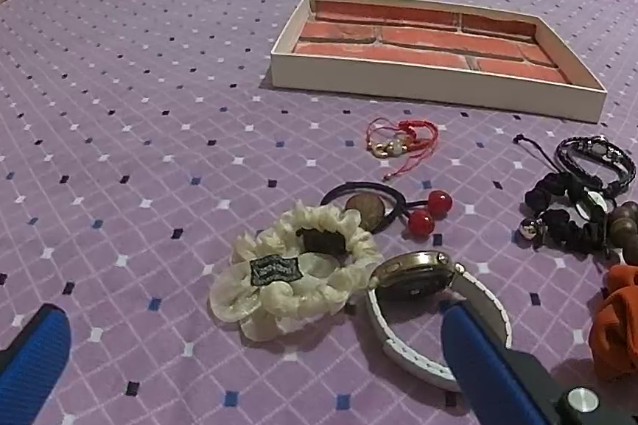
If this photo were flipped top-to-bottom, which side of the cream scrunchie at 297,278 would the white-strapped watch at 429,314 be on: right or left? Answer: Right
From the camera's viewpoint, on which side of the cream scrunchie at 297,278 is the white-strapped watch at 429,314 located: left or right? Answer: Right
